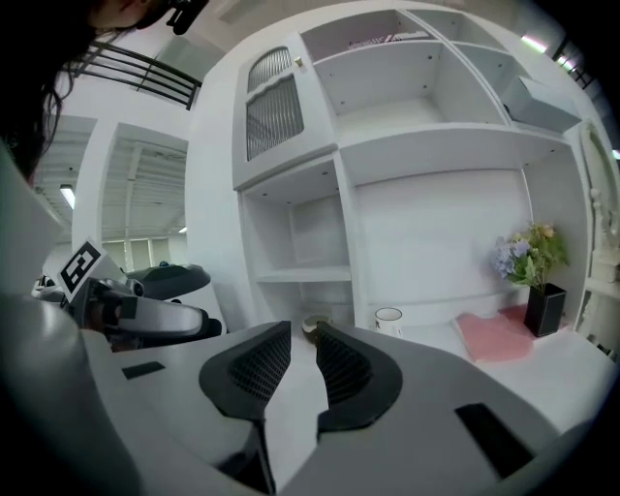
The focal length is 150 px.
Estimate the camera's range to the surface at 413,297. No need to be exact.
Looks like 42 centimeters.
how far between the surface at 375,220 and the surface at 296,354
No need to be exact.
Best guess: 49 centimeters.
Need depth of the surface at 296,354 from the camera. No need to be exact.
It's about 39 centimeters away.
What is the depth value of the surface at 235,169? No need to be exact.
37 centimeters or so.
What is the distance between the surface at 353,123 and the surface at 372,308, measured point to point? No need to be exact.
Around 69 centimeters, point to point.
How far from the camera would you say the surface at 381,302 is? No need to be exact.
The depth is 47 centimeters.
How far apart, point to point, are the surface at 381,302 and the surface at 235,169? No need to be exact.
Approximately 63 centimeters.
